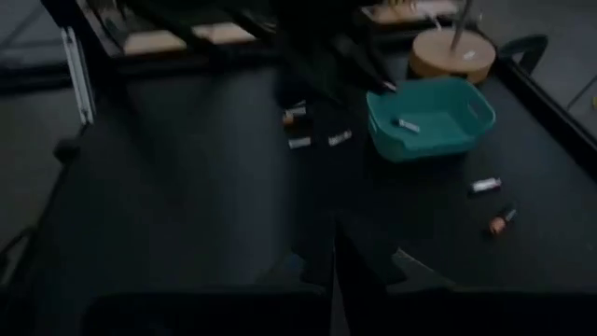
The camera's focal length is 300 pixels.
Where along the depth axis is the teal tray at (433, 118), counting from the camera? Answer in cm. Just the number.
47.0
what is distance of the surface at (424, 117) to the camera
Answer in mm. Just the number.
473
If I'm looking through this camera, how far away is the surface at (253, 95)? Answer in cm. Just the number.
53.3
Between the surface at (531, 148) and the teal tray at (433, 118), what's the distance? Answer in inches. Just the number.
5.5
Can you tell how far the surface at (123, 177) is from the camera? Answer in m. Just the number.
0.430
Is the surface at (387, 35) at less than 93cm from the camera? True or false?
True
